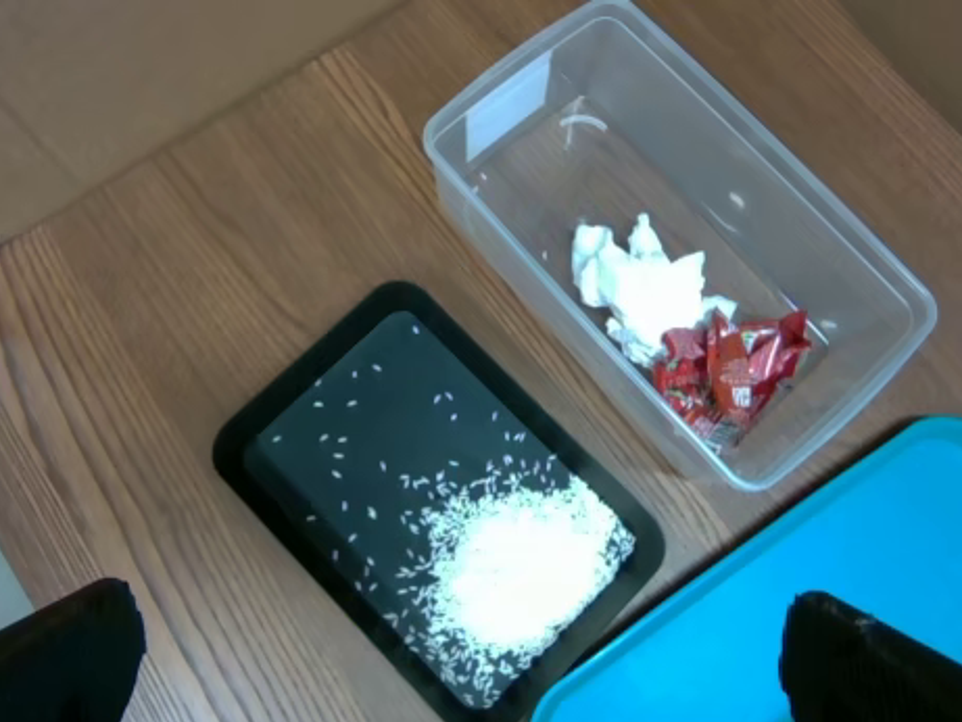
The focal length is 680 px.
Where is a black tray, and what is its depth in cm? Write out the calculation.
Pixel: (422, 430)
Opposite edges: (304, 355), (581, 655)
Apparent size = √((581 - 304)² + (655 - 355)²) = 408 px
Actual size ≈ 28.9 cm
Depth = focal length · actual size / apparent size = 680 · 28.9 / 408 = 48.2 cm
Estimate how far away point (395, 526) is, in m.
0.48
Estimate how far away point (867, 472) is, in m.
0.49
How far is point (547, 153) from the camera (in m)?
0.55
